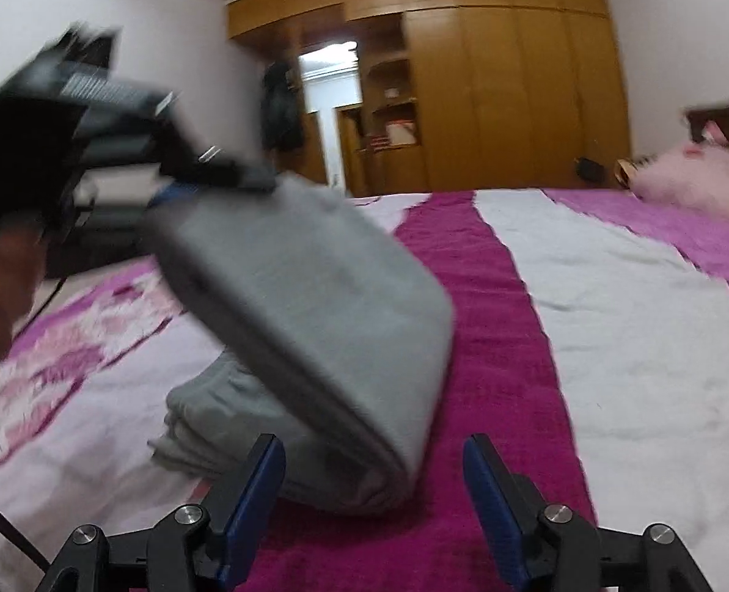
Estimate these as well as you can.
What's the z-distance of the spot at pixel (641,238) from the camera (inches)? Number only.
20.8
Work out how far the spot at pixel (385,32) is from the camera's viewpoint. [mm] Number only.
2674
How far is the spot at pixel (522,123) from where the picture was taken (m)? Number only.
2.435
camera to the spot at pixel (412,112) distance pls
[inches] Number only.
113.3
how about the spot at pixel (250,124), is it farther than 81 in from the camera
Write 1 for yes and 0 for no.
1
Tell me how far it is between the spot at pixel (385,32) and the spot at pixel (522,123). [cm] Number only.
141.6
